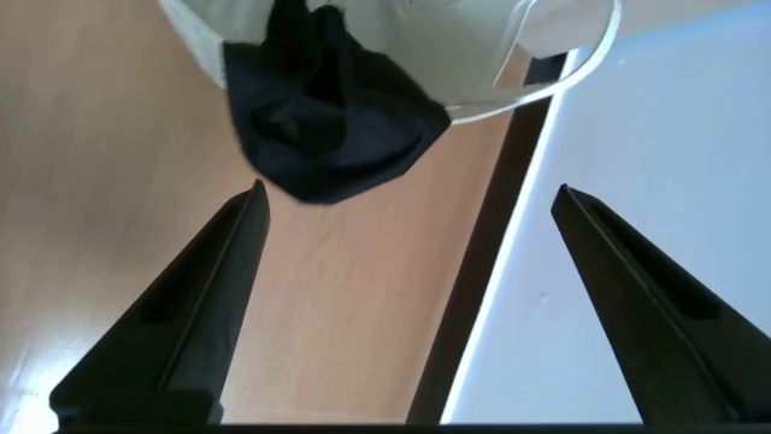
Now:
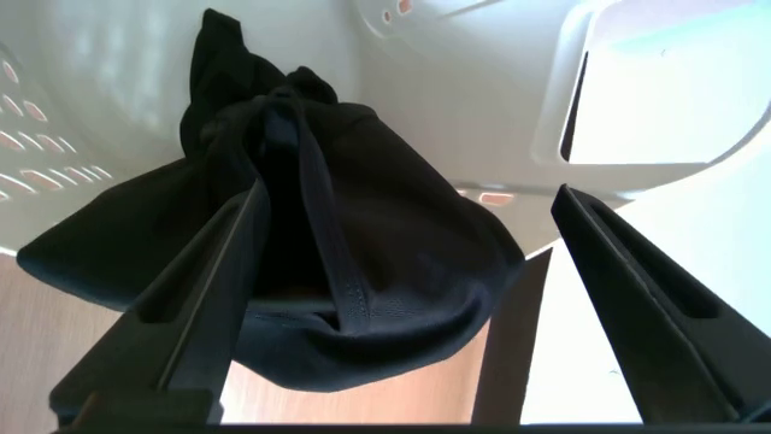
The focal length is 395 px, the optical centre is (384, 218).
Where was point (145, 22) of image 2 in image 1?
out of view
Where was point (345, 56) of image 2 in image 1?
[380, 27]
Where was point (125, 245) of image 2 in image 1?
[254, 71]
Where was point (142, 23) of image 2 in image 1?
out of view
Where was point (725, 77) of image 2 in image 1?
[661, 81]
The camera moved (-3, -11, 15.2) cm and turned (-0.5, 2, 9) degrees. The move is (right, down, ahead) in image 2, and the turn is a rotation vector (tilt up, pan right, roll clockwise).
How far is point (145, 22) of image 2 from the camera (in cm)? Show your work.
Match in image 1: out of view, so can't triangulate
Depth ≈ 37.7 cm
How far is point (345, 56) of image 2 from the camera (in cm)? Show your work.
Match in image 1: (380, 27)
Lens distortion: small
Without the rotation = (380, 27) rotated by (0.5, -2, -9) degrees = (336, 26)
Shift in y = 26 − 56 = -30 px
Pixels from centre = 26 − 218 = -192 px
Depth = (focal length × move down − pixels from centre × move ahead) ÷ shift = (395 × (-11) − (-192) × 15.2) ÷ (-30) = (-4345 − (-2918.4)) ÷ (-30) = -1426.6 ÷ (-30) = 47.6 cm
